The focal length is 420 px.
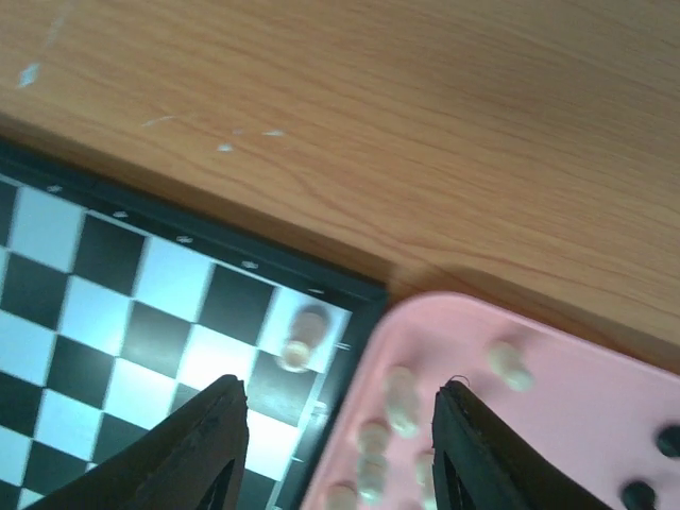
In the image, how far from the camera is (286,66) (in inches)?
7.22

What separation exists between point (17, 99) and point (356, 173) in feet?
0.55

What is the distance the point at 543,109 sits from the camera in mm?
176

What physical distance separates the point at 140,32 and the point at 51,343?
15.5cm

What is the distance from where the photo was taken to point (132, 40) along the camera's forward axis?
0.19 m

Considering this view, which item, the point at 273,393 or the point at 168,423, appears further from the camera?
the point at 273,393

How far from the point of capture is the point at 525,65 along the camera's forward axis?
0.570 feet

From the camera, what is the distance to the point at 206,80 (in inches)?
7.40

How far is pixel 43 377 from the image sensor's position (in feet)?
0.68

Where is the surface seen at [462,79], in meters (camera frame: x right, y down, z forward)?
(0.052, -0.075, 0.177)

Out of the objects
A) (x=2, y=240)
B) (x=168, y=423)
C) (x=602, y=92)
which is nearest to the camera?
(x=168, y=423)

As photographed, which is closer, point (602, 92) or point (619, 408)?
point (602, 92)

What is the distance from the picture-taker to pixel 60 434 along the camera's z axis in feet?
0.70

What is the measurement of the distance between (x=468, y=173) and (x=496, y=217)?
0.02 m

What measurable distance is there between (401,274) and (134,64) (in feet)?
0.52

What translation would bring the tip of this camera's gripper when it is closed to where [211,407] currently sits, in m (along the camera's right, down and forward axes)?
(-0.024, -0.006, -0.021)

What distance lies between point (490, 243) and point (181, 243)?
0.14 meters

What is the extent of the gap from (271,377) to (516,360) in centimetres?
11.1

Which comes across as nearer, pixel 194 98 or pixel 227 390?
pixel 227 390

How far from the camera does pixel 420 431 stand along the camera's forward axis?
0.21 meters

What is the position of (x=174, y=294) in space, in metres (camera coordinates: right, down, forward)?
(-0.077, 0.019, 0.192)

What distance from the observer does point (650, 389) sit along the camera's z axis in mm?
192

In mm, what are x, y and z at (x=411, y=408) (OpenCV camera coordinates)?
(30, 64, 173)

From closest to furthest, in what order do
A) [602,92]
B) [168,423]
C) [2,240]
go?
[168,423] < [602,92] < [2,240]

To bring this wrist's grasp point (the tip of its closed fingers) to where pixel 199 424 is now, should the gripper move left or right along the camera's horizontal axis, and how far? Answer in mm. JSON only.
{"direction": "left", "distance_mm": 24}

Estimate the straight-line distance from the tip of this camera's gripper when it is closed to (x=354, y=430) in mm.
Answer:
127

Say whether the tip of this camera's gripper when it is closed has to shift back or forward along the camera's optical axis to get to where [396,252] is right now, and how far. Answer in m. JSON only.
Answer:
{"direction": "forward", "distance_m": 0.099}
